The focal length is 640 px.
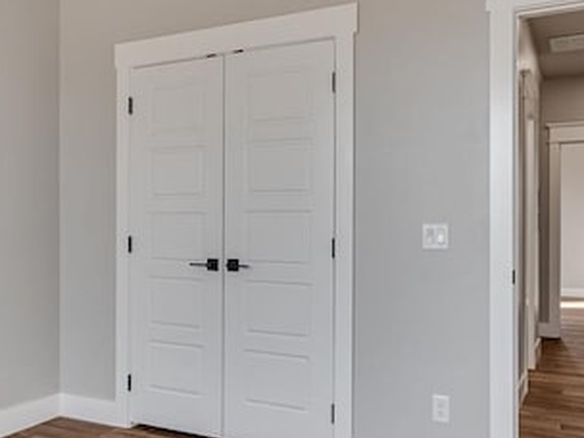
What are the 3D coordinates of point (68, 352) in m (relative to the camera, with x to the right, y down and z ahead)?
(-1.40, 0.83, 3.87)

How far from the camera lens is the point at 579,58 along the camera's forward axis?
6021 mm

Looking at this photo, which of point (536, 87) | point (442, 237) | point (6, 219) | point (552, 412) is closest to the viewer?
point (442, 237)

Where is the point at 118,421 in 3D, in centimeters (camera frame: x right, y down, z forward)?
(-103, 120, 368)

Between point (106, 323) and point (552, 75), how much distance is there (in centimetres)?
532

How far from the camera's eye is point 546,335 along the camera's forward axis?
6.94 metres

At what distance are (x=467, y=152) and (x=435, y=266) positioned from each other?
0.52 meters

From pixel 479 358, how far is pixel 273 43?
1.82m

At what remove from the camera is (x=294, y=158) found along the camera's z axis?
3238 mm

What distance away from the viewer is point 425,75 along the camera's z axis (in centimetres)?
295

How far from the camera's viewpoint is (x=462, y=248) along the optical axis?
9.41 feet

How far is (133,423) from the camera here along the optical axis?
3.68m

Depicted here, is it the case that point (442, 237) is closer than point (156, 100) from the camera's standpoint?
Yes

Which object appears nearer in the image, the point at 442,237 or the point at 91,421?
the point at 442,237

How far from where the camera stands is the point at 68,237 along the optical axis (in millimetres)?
3876

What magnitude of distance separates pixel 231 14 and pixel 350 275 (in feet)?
5.02

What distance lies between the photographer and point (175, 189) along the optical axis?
3.56m

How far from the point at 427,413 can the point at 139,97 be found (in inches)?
91.0

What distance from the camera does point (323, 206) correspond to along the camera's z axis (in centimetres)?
316

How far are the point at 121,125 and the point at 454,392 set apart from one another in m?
2.32

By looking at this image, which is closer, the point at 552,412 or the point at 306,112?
the point at 306,112

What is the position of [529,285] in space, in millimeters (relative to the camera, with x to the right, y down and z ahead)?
(1816, 514, 5025)

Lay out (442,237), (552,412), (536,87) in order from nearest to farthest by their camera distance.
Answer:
1. (442,237)
2. (552,412)
3. (536,87)
